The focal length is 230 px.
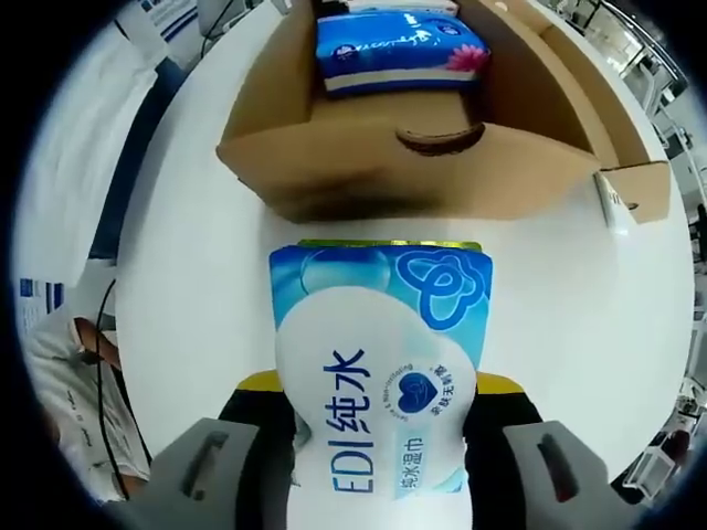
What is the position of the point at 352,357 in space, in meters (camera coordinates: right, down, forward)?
(-0.005, 0.027, 0.067)

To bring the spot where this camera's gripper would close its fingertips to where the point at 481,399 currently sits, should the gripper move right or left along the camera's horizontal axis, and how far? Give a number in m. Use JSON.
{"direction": "right", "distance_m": 0.031}

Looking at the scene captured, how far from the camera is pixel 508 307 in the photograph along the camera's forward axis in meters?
0.138

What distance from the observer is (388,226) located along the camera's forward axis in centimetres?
14.7

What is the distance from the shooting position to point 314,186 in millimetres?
96

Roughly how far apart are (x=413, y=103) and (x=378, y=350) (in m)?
0.189

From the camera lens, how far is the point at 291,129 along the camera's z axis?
0.057 m

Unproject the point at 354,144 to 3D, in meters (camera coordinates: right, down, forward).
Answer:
(-0.005, -0.040, 0.066)

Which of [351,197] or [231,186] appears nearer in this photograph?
[351,197]

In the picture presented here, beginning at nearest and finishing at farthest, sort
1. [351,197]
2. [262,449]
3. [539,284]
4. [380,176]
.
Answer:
1. [262,449]
2. [380,176]
3. [351,197]
4. [539,284]

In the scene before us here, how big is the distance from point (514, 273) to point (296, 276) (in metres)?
0.140

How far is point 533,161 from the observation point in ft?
0.213

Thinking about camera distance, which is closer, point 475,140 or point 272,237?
point 475,140

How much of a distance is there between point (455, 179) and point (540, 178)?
41 mm

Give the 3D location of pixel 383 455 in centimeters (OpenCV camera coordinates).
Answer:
(0.5, 6.7, 6.4)

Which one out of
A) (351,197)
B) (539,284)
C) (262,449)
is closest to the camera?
(262,449)

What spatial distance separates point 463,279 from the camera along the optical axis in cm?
7.5

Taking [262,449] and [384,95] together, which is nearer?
[262,449]

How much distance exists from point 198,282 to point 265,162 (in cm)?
13.6

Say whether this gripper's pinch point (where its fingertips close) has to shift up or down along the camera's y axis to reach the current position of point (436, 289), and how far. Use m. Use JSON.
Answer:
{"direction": "up", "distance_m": 0.049}

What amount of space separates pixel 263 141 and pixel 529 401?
0.133m

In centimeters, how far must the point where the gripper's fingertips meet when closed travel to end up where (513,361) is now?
9.1

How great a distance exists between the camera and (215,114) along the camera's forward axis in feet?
0.566

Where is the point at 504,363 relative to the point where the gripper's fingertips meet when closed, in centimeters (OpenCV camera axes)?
(8.3, 1.0, 0.6)

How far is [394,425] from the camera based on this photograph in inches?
2.60

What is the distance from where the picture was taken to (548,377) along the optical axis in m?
0.129

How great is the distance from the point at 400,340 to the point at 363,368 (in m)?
0.014
